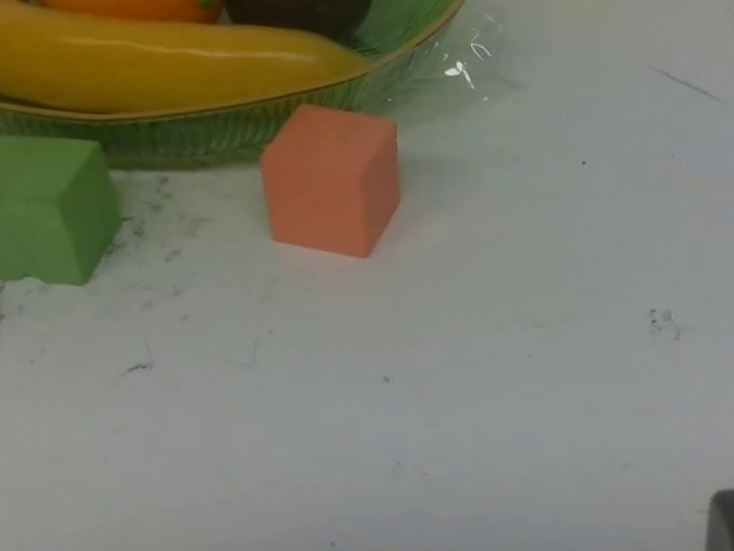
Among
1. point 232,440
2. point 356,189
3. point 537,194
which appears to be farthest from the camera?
point 537,194

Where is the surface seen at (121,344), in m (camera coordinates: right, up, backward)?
(-0.076, -0.022, -0.318)

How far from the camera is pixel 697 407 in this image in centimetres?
28.2

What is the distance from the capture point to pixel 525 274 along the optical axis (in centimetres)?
33.2

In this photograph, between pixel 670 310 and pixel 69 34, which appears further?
pixel 69 34

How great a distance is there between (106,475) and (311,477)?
56mm

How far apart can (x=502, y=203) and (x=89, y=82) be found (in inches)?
6.07

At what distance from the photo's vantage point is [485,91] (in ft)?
1.379

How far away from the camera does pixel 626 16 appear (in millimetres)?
464

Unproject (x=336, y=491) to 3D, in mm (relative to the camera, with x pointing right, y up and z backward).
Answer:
(-8, -59, -269)

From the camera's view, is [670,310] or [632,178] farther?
[632,178]

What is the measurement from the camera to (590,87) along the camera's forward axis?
41.9cm

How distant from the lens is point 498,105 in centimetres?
41.2

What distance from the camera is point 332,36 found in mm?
418

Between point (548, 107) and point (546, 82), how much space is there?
0.020 m

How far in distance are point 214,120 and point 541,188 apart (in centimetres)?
12.0

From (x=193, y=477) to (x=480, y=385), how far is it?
0.284 ft

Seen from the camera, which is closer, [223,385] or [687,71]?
[223,385]

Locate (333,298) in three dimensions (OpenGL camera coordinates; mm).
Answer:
(-11, -8, -328)

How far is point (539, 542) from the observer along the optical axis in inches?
9.89

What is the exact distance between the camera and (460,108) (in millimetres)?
412

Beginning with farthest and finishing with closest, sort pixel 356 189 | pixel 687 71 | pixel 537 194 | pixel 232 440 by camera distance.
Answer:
pixel 687 71
pixel 537 194
pixel 356 189
pixel 232 440

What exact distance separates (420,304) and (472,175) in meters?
0.075
